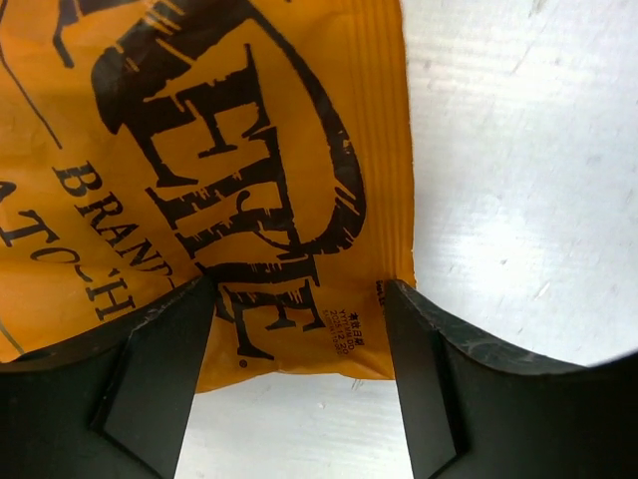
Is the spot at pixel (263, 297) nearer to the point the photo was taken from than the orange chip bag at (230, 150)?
No.

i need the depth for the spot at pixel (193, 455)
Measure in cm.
Looks like 19.4cm.

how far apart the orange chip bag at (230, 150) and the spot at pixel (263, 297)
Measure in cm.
Around 5.7cm, point to point.

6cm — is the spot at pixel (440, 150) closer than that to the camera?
No.

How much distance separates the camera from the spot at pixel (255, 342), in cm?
I'd say 15.9cm.

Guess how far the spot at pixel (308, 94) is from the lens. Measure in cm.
Roughly 11.9cm from the viewpoint.

